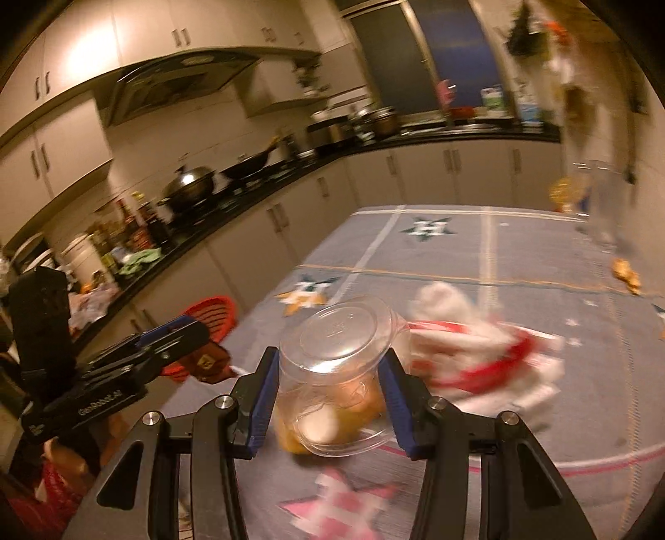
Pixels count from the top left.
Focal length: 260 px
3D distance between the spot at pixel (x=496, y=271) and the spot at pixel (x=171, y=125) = 170.0cm
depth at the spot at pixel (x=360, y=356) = 12.9cm
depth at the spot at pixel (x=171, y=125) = 108.2cm
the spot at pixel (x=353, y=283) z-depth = 39.7cm
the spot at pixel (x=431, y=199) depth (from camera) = 145.9cm
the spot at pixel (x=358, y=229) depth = 55.8cm
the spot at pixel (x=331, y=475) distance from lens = 17.8cm
